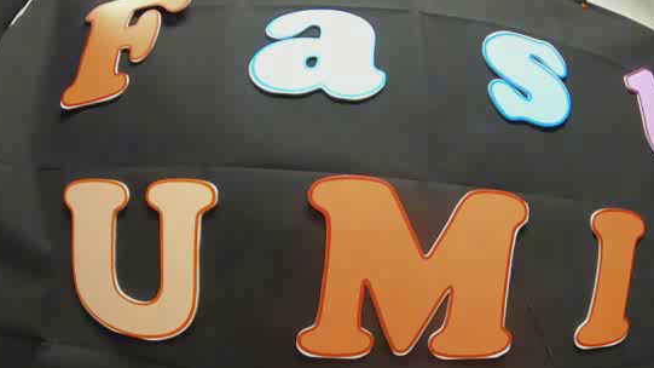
Distance of the point at (x=614, y=224) from the lens? Use inches.
Estimated at 24.2 inches.
Less than 20 inches from the camera: is that where the point at (x=468, y=15) is? Reply YES or NO.
NO
I'd like to know the distance between the point at (x=65, y=173) and the point at (x=468, y=15). Use inches.
Close to 35.8 inches.
Determine whether the point at (x=499, y=320) is positioned farther from the camera than the point at (x=187, y=42). Reply YES or NO.
NO
